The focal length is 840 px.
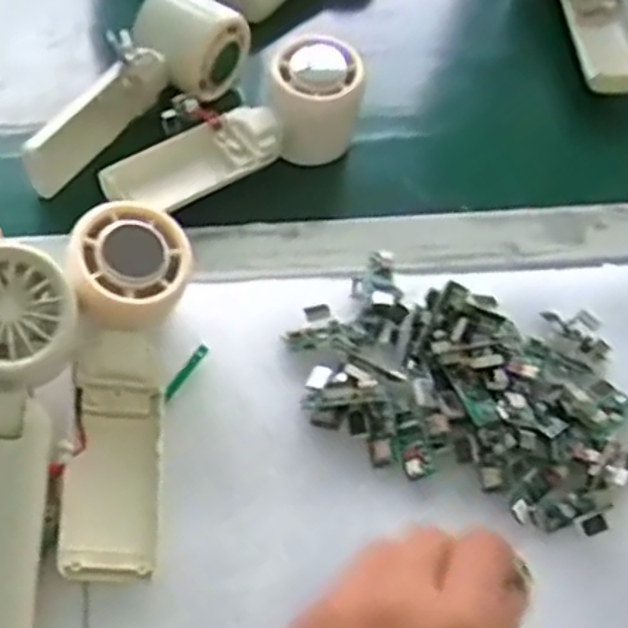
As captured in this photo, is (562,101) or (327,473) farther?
(562,101)

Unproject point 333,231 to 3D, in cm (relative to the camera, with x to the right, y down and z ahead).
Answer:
(1.0, -4.7, 50.1)

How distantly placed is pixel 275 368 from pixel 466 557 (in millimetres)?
160

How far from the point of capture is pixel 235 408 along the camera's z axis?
404mm

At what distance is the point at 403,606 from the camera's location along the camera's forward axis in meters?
0.26

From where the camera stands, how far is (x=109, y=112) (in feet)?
1.69

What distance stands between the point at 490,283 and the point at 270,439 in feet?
0.46

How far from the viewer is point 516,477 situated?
15.51 inches

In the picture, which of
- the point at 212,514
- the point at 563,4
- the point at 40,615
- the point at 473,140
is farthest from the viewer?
the point at 473,140

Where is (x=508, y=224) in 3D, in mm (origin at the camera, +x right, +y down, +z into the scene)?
(112, -52, 527)

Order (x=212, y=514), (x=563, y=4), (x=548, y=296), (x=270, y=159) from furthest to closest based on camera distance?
(x=563, y=4) > (x=270, y=159) > (x=548, y=296) > (x=212, y=514)

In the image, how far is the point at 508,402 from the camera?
1.319 ft

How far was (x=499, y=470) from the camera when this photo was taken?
0.39 metres

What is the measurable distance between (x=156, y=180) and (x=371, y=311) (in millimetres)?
175

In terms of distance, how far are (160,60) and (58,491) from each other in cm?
29.3

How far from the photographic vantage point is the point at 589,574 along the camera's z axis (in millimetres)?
379

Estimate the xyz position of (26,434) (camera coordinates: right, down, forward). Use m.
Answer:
(-0.118, 0.050, 0.332)

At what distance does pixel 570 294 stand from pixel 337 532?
6.95 inches

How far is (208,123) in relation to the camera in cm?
51.6

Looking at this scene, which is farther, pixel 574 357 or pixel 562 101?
pixel 562 101

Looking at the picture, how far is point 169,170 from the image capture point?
52.4cm

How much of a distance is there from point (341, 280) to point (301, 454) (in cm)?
10.5

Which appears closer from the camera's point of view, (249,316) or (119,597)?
(119,597)
